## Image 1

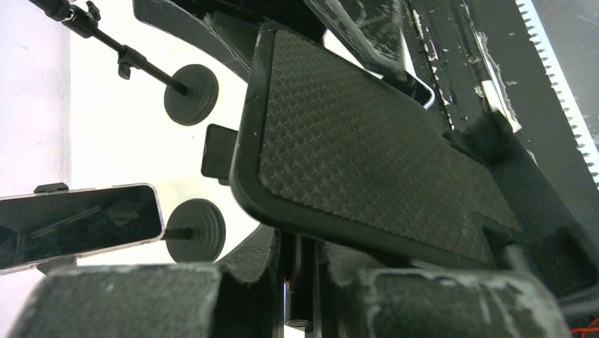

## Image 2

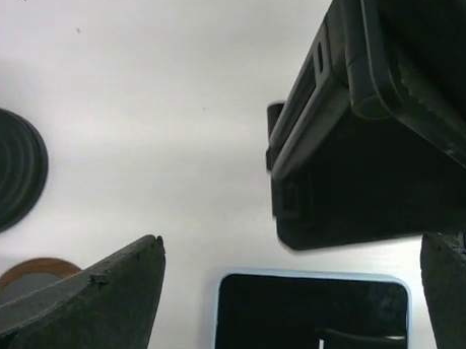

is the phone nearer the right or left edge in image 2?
right
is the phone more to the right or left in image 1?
left
